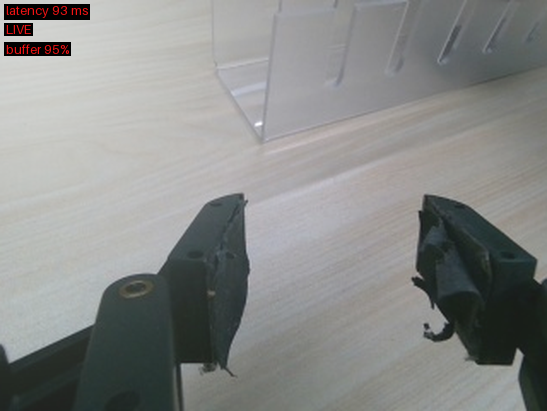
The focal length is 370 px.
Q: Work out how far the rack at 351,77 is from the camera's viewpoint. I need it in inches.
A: 7.2 inches
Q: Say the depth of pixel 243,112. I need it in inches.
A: 8.1 inches
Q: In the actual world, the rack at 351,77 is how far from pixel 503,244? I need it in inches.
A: 5.2 inches
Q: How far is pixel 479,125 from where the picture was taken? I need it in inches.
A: 8.9 inches
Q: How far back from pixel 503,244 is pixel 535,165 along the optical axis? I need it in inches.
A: 5.4 inches
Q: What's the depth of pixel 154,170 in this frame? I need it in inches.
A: 7.0 inches
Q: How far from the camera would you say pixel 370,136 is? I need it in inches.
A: 8.2 inches
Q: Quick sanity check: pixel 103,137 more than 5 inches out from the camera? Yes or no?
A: yes
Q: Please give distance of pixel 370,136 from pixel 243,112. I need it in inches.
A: 2.8 inches
